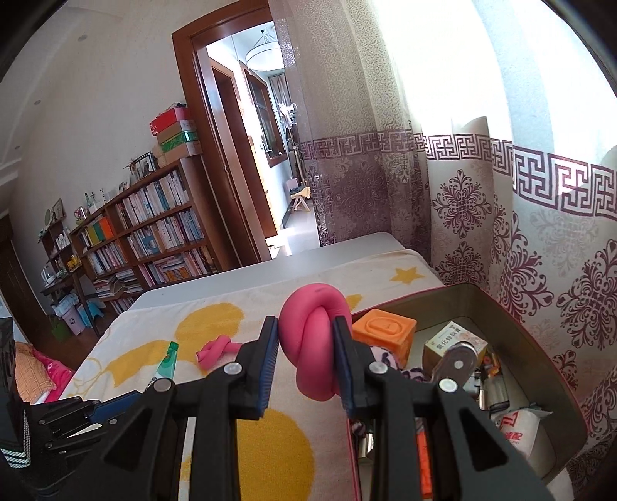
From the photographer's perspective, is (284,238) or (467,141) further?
(284,238)

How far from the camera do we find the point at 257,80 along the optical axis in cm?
279.8

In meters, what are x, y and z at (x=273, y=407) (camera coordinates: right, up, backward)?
(-0.033, -0.159, -0.224)

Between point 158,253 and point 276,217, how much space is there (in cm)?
161.0

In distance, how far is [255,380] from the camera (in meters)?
0.076

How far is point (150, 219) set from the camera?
131.8 cm

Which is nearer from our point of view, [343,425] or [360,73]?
[343,425]

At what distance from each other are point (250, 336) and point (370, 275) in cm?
22.7

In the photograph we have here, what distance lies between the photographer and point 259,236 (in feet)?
5.489

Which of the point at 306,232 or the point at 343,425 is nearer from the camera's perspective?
the point at 343,425

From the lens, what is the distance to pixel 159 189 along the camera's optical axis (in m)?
1.241

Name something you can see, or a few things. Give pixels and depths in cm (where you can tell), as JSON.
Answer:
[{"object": "red tin", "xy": [520, 357]}, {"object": "pink knotted foam roller", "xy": [314, 338], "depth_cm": 10.7}]

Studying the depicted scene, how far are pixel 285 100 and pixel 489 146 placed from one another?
3.713 m

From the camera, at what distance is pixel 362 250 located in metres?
0.513

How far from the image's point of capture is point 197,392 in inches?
2.77

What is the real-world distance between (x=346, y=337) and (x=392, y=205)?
0.446 metres

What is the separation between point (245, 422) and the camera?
21.1 cm

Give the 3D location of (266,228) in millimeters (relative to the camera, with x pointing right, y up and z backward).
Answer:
(-427, 395, -2633)
